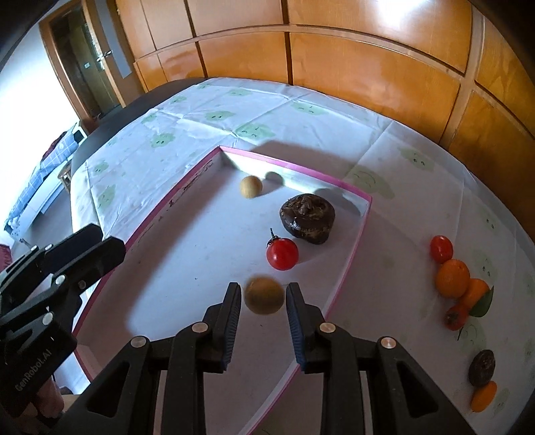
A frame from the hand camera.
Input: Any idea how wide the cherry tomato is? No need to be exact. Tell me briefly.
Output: Approximately 3 cm.
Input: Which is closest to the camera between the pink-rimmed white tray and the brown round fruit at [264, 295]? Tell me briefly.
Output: The brown round fruit is nearer the lens.
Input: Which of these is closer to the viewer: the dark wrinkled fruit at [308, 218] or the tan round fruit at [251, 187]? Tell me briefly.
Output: The dark wrinkled fruit.
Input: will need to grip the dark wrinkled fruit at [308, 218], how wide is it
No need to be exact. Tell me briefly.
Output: 5 cm
